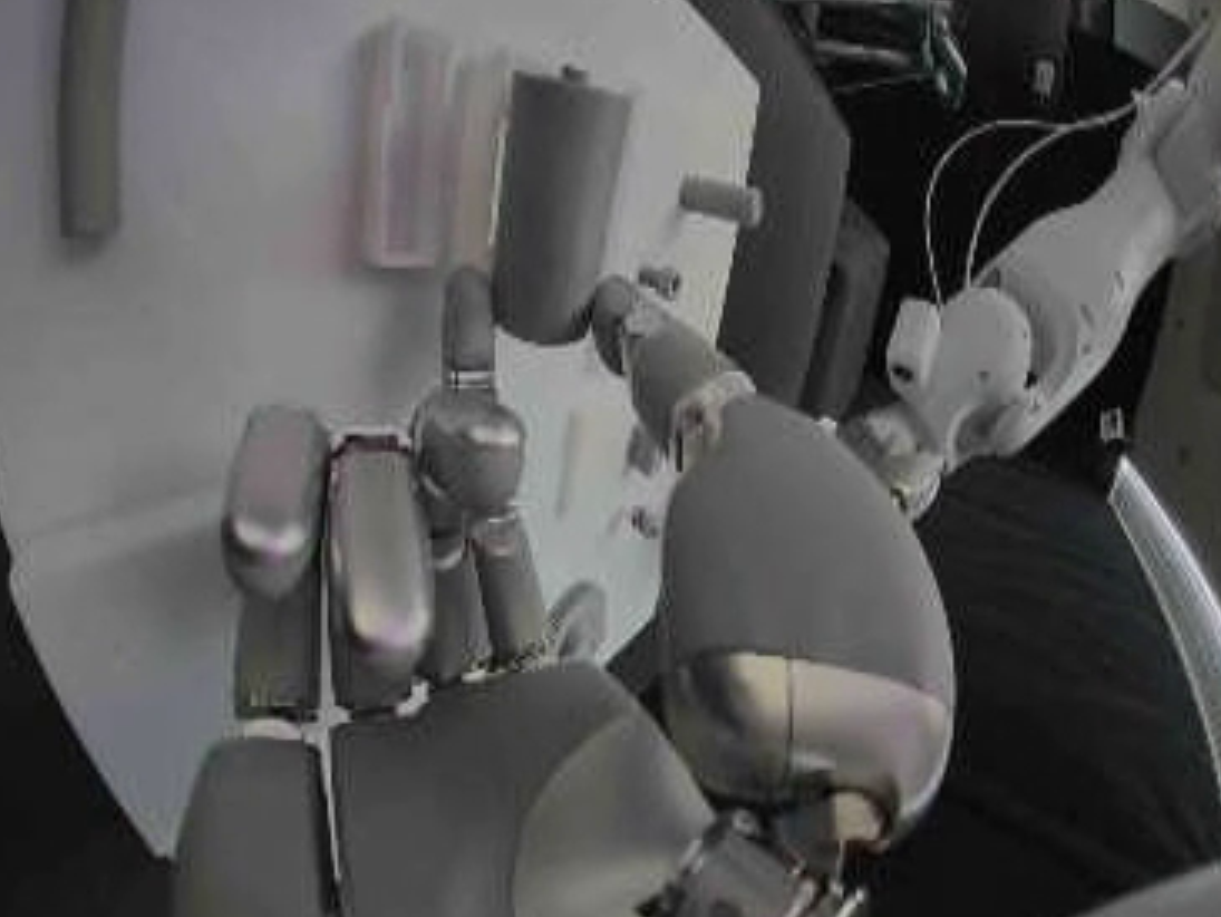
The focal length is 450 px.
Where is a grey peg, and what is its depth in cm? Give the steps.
Location: (560, 202)
Edge pixels: (501, 197), (609, 215)
Size in the image = √((609 − 501)² + (215 − 197)²) = 109 px
Physical size ≈ 2.9 cm
Distance = focal length × physical size ÷ size in the image = 450 × 2.9 ÷ 109 = 12.0 cm
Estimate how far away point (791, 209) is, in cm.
40.3
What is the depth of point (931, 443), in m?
0.255
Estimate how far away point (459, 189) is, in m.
0.141
